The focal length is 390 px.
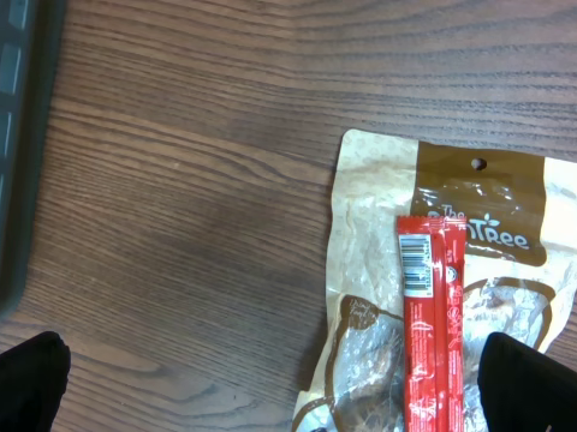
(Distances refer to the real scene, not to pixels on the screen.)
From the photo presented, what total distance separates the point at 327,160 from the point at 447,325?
116 millimetres

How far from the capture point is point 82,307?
27.4 centimetres

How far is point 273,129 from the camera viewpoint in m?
0.247

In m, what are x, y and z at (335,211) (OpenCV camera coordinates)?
(0.027, -0.002, 0.230)

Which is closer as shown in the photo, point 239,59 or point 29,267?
point 239,59

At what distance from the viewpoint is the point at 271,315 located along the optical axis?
257mm

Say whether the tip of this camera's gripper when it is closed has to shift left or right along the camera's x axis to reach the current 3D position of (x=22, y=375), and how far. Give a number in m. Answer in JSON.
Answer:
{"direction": "left", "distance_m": 0.049}

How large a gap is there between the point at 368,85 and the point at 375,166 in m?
0.050

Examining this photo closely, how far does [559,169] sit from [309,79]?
152 mm

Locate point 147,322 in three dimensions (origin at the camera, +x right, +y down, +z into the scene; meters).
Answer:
(-0.099, 0.075, 0.268)

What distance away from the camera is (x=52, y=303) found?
0.276 metres

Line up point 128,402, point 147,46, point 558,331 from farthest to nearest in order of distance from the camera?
1. point 128,402
2. point 147,46
3. point 558,331

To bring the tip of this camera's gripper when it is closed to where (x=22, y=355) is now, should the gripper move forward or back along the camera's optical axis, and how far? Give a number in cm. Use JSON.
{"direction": "back", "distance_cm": 1.7}

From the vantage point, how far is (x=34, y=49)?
0.230 metres

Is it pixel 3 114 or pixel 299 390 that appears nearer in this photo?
pixel 3 114

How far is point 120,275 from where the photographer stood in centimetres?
26.7

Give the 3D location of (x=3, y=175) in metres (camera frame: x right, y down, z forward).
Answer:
(-0.169, -0.024, 0.219)

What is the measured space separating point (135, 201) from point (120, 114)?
0.059 metres

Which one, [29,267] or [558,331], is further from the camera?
[29,267]

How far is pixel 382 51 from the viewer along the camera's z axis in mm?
236

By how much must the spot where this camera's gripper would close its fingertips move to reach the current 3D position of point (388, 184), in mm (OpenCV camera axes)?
(62, -52, 127)

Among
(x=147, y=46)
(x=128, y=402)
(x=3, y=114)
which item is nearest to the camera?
(x=3, y=114)

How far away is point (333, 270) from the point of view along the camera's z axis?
0.238 m

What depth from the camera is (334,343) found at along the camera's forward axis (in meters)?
0.237

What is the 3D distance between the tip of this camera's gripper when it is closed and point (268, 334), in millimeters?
169

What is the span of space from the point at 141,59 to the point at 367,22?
0.481ft

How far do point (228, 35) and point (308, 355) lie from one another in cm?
21.3
